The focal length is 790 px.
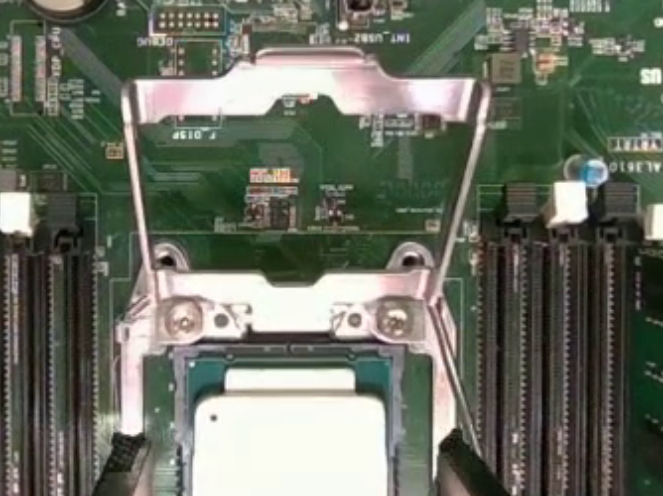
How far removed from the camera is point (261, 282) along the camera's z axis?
17.1cm

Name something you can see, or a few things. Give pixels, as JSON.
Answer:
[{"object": "cpu cover", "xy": [310, 90]}]

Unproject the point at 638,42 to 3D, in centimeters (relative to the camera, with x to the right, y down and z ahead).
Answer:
(7.0, -4.7, 18.3)

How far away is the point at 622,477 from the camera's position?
0.19 m

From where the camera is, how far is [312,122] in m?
0.18

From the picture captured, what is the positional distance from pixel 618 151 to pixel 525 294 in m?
0.04

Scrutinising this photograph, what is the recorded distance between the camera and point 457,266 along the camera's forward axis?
18.2 centimetres

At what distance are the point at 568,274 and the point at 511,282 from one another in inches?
0.50

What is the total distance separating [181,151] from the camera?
0.17 metres

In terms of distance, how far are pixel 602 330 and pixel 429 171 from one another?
5.2cm

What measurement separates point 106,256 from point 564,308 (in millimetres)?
103

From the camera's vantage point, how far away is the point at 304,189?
17.8 cm

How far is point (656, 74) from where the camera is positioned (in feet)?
0.60

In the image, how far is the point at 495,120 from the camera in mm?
181

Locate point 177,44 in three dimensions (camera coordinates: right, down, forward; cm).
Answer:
(-3.5, -4.6, 17.2)
